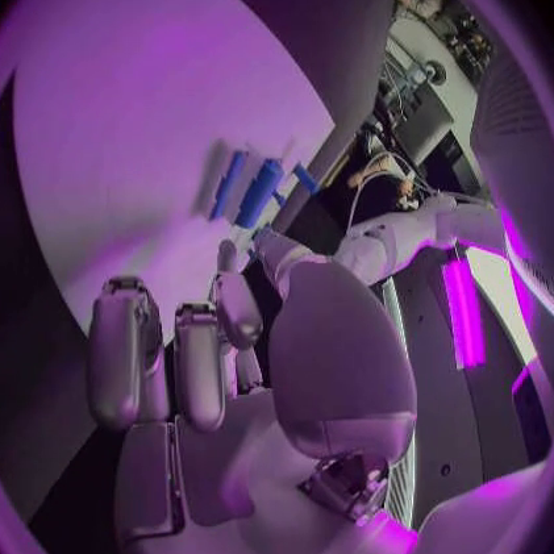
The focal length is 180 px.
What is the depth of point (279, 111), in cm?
12.3
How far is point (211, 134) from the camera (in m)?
0.091
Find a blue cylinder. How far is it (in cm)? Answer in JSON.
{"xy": [262, 190], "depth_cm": 14.9}
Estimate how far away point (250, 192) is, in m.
0.152
